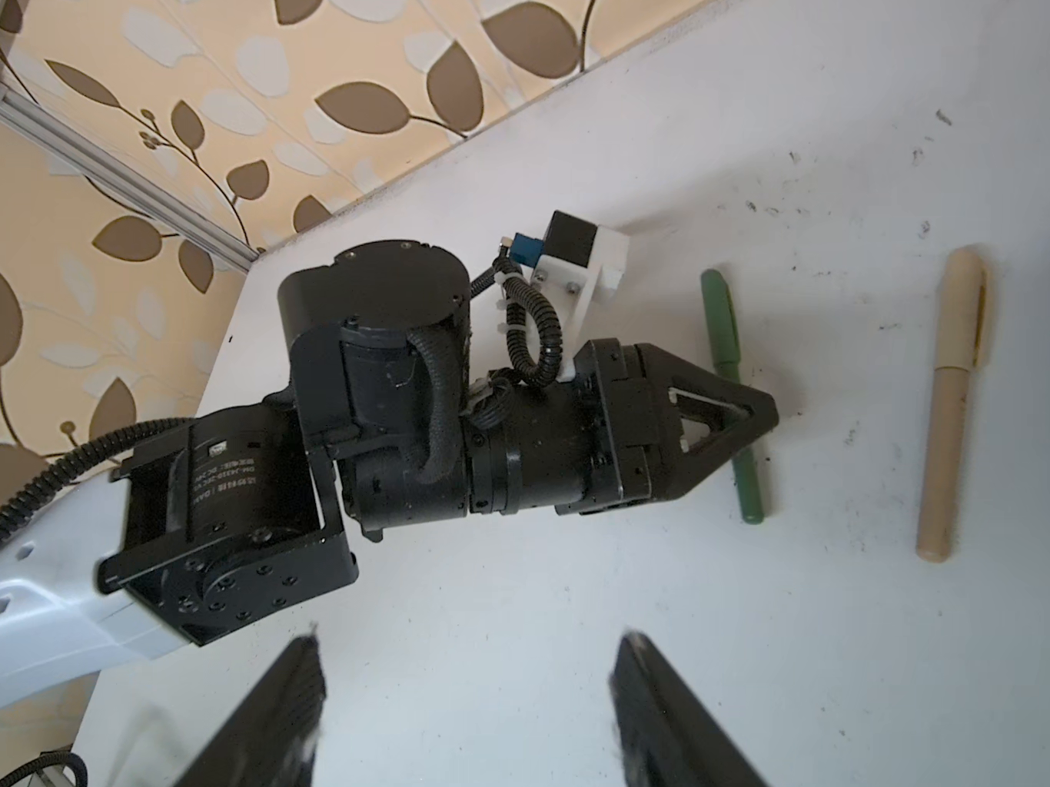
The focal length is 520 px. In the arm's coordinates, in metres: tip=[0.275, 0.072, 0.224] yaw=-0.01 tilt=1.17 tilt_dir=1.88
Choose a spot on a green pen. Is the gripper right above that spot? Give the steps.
Green pen: at (712, 285)
Where the gripper would land: (744, 709)
Gap right in the picture ≈ 0.047 m, after correcting for the viewing angle (in raw pixels, the point is left of the landing spot)
Gap up in the picture ≈ 0.203 m
Picture right, in the arm's axes = (cos(yaw), sin(yaw)) = (cos(-0.01), sin(-0.01)) = (1.000, -0.010)
Picture up, in the arm's axes = (-sin(yaw), cos(yaw)) = (0.010, 1.000)
Move = gap right · picture right + gap up · picture up = 0.047 · (1.000, -0.010) + 0.203 · (0.010, 1.000) = (0.049, 0.203) m
Target = tip + move = (0.275, 0.072) + (0.049, 0.203) = (0.324, 0.275) m
Length of the move = √(0.049² + 0.203²) = 0.209 m
Lined up (within 0.02 m)? 0.209 ≥ 0.02, so no
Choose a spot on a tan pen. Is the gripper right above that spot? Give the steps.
Tan pen: at (964, 282)
Where the gripper would land: (744, 709)
Gap right in the picture ≈ 0.145 m
Gap up in the picture ≈ 0.153 m
Picture right, in the arm's axes = (cos(yaw), sin(yaw)) = (cos(-0.01), sin(-0.01)) = (1.000, -0.010)
Picture up, in the arm's axes = (-sin(yaw), cos(yaw)) = (0.010, 1.000)
Move = gap right · picture right + gap up · picture up = 0.145 · (1.000, -0.010) + 0.153 · (0.010, 1.000) = (0.147, 0.152) m
Target = tip + move = (0.275, 0.072) + (0.147, 0.152) = (0.422, 0.224) m
Length of the move = √(0.147² + 0.152²) = 0.211 m
Lined up (within 0.02 m)? 0.211 ≥ 0.02, so no
